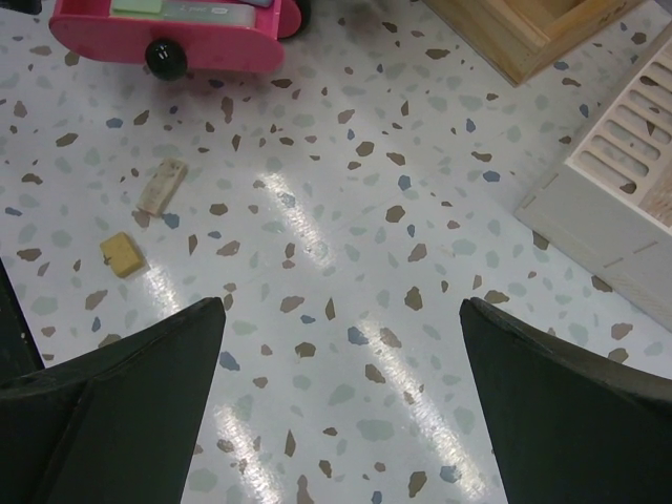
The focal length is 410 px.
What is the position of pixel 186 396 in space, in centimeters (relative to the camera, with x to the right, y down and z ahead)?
(-4.4, 3.9, 11.5)

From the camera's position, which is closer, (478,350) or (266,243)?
(478,350)

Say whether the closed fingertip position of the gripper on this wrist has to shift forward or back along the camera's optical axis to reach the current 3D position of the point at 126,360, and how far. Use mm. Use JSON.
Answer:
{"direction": "back", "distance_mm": 61}

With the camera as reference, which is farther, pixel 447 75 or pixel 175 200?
pixel 447 75

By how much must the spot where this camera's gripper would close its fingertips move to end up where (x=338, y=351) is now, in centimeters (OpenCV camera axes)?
(-0.3, 5.6, 17.9)

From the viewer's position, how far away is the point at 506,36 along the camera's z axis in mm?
384

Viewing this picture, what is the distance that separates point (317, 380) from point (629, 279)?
260 millimetres

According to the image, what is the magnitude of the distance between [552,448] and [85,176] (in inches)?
16.42

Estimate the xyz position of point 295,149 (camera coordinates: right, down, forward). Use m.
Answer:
(-0.046, -0.102, 0.386)

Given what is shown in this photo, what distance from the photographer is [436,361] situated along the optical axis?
32.7 centimetres

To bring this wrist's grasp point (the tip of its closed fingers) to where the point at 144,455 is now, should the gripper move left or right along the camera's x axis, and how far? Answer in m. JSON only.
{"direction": "left", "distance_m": 0.044}

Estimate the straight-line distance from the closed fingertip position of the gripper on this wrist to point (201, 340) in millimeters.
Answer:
49

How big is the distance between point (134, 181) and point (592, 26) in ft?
1.531

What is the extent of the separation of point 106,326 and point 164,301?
49 millimetres

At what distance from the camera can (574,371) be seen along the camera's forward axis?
8.0 cm

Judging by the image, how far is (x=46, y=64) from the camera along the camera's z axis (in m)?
0.412

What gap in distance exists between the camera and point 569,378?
0.079 meters

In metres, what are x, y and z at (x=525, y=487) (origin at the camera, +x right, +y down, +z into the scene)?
(0.043, 0.055, 0.098)

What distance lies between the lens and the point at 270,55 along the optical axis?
323mm

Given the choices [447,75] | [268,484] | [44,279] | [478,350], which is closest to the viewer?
[478,350]

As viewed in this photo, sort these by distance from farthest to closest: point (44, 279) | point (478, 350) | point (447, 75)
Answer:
1. point (447, 75)
2. point (44, 279)
3. point (478, 350)

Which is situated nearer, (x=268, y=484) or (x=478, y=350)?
(x=478, y=350)

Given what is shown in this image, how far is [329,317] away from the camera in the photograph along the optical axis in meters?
0.336

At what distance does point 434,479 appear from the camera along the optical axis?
0.300 meters

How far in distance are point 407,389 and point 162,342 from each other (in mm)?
252

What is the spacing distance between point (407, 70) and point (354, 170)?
0.128 meters

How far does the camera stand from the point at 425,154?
386 mm
